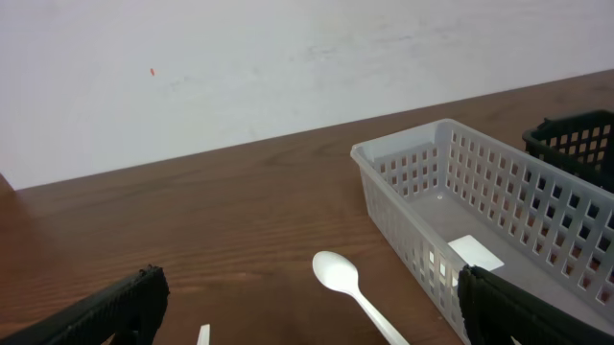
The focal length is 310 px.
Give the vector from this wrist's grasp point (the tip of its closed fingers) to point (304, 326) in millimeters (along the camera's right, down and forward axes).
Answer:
(-3, 98, 172)

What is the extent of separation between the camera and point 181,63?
52.6 centimetres

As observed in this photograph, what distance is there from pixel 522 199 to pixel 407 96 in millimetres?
362

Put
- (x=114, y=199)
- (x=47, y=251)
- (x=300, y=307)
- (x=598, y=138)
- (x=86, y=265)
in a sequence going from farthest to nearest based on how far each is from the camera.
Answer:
(x=114, y=199) → (x=47, y=251) → (x=86, y=265) → (x=598, y=138) → (x=300, y=307)

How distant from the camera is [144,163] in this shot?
613mm

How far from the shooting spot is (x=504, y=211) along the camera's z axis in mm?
303

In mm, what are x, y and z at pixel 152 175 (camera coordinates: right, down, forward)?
(-288, 5, 568)

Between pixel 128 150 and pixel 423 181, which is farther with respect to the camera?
pixel 128 150

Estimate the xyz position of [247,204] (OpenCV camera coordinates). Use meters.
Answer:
(-0.088, 0.045, 0.439)

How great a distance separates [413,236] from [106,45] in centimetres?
54.8

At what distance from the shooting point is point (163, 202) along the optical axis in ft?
1.58

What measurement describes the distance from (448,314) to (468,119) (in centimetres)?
40.4

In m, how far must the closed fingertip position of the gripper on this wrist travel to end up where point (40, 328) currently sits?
0.06

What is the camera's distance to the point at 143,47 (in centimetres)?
50.7

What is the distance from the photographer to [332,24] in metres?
0.52

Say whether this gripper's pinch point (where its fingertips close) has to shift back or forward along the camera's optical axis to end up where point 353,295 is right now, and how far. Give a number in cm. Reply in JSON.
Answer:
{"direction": "forward", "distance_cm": 18.9}

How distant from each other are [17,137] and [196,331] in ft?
1.81

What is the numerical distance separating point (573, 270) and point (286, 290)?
24.1cm

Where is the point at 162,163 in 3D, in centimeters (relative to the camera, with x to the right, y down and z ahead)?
(-28.7, -1.9, 60.6)

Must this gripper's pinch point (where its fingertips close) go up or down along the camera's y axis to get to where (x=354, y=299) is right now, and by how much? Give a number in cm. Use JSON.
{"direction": "down", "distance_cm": 8.1}

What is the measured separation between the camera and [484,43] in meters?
0.56

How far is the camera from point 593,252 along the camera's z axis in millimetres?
228

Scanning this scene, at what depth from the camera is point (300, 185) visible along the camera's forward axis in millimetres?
457

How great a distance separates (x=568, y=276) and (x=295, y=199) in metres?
0.29

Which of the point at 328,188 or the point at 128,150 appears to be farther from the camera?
the point at 128,150

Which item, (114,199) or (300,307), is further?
(114,199)

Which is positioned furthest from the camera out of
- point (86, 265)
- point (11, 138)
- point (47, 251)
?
point (11, 138)
